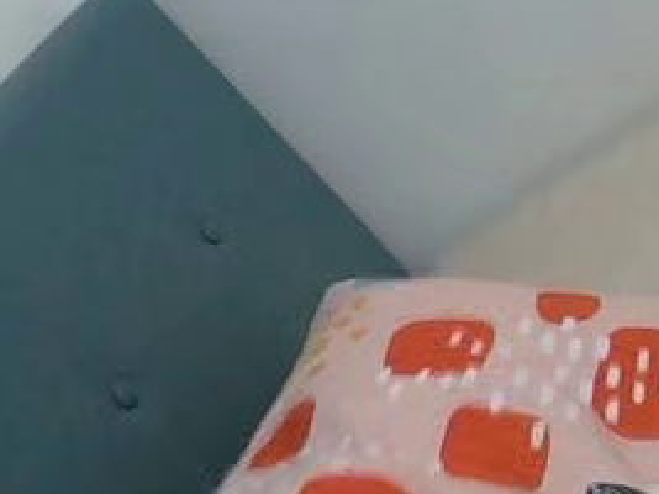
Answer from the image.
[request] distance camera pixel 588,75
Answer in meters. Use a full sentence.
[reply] The distance between the lens and pixel 588,75 is 0.928 meters.
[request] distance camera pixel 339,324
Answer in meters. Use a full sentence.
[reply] The distance between the lens and pixel 339,324 is 0.704 meters.
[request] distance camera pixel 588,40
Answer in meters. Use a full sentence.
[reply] The distance between the lens and pixel 588,40 is 0.916 meters.
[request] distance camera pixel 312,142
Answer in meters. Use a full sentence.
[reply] The distance between the lens and pixel 312,142 is 1.000 meters.
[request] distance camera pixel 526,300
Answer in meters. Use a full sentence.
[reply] The distance between the lens and pixel 526,300 is 0.633 meters.
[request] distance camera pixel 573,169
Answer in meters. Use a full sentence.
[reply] The distance between the lens and pixel 573,169 is 0.969 meters.
